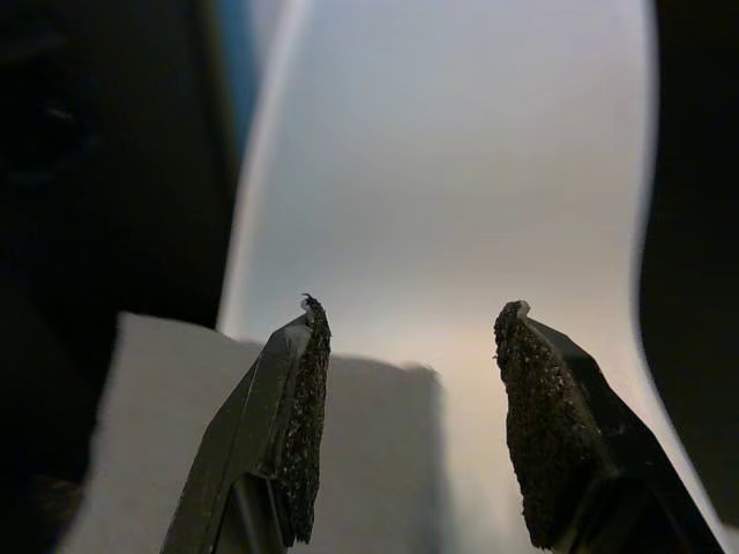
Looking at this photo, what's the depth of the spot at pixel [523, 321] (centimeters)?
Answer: 10.0 cm
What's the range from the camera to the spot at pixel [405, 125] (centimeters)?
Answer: 39.8 cm
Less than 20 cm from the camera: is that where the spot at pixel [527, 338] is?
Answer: yes
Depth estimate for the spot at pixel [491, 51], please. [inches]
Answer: 14.8 in
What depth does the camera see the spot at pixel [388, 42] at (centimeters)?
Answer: 36.7 cm
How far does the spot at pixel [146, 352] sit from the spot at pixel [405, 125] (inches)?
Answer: 11.7 in
